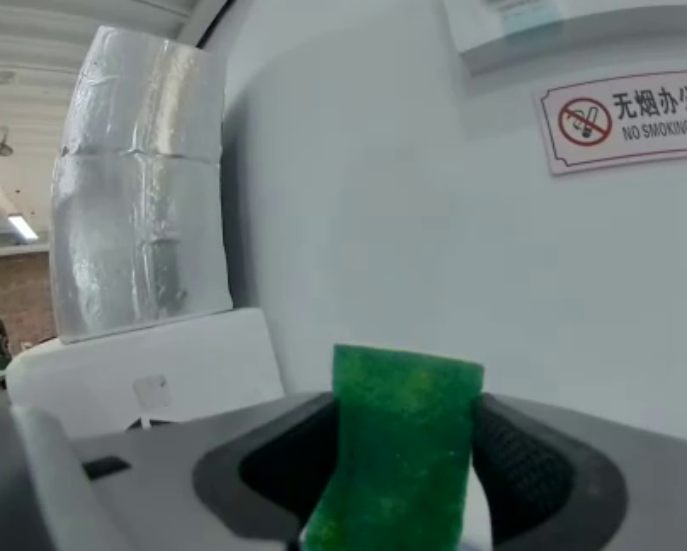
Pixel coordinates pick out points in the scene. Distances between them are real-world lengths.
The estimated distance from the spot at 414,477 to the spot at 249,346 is 509 millimeters.
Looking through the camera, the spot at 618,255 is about 177 millimeters away.
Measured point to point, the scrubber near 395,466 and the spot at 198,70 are 838 millimeters apart.
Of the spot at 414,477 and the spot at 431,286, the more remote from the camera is the spot at 431,286.
